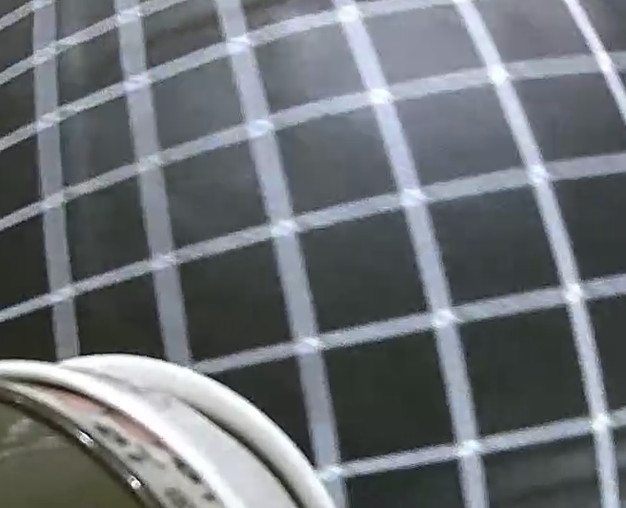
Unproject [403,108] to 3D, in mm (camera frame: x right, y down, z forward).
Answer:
(36, -59, 226)

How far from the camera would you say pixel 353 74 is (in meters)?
0.235

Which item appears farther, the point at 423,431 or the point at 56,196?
the point at 56,196

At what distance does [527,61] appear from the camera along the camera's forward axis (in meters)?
0.223

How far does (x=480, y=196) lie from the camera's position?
0.696ft

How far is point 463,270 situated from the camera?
207mm

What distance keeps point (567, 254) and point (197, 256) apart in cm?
14.1

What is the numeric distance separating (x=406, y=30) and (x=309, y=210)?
9.2 centimetres

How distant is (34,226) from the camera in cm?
25.1

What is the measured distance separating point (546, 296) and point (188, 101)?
0.541ft

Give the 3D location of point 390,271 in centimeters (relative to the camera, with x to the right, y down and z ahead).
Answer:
(2.8, 0.6, 21.1)

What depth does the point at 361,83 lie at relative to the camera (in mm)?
233

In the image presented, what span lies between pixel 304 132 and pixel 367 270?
0.202 feet

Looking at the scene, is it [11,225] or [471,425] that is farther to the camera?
[11,225]

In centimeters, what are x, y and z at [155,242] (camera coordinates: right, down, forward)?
(-6.4, -0.6, 23.4)

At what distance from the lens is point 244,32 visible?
25.3 centimetres

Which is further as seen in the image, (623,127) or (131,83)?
(131,83)

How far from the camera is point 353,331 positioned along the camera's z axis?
0.208 m

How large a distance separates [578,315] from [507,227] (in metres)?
0.041

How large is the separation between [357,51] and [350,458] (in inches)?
6.44

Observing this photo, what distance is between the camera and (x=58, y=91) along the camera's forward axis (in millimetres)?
269
